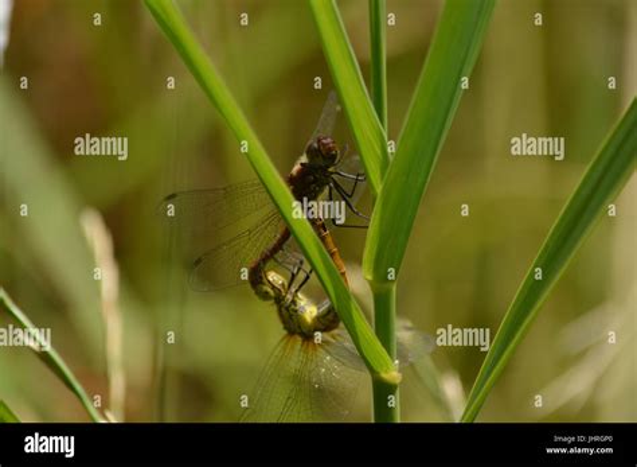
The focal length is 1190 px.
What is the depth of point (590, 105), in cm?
27.7
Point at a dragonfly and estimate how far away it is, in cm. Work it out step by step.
Position in the image: (256, 218)
Endpoints: (188, 259), (355, 159)
Span in pixels = sqrt((355 - 188)^2 + (259 - 159)^2) = 195 px
True span ≈ 3.7 cm
Distance = focal length * true span / span in pixels = 1190 * 3.7 / 195 = 22.6 cm
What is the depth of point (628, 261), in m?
0.272
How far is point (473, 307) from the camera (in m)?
0.270
